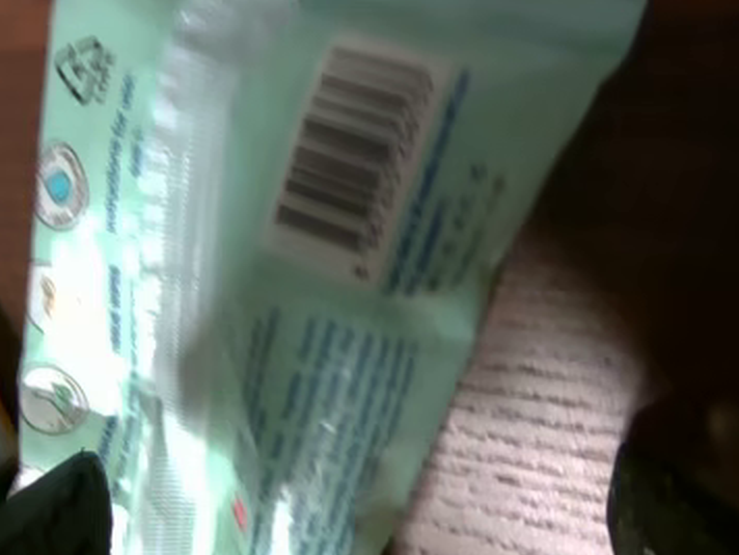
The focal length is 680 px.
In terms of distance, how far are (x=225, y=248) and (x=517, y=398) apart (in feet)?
0.161

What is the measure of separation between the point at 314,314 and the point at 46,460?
61 millimetres

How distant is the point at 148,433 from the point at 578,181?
0.076m

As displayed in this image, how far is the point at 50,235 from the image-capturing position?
10.1 cm

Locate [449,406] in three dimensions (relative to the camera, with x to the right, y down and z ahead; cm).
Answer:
(1.3, 2.1, 10.9)

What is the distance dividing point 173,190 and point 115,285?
0.82 inches

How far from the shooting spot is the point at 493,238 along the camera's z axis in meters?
0.084

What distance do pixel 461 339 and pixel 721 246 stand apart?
3.5 cm

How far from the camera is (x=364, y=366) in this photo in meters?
0.087

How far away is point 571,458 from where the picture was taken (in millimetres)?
102

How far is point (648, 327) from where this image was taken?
9.2 cm

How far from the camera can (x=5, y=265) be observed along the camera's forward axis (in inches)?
5.75

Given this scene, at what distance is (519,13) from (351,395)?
0.172 ft

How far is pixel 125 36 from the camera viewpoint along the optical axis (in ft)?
0.294

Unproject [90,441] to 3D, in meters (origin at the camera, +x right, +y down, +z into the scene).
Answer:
(-0.047, 0.027, 0.112)

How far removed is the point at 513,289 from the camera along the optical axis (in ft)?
0.324

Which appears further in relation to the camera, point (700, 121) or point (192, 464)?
point (192, 464)

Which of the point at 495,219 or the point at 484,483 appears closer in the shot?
the point at 495,219

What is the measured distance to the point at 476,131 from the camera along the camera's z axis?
80 mm

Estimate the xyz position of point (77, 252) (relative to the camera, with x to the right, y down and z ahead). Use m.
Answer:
(-0.044, -0.004, 0.101)

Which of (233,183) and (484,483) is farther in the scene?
(484,483)
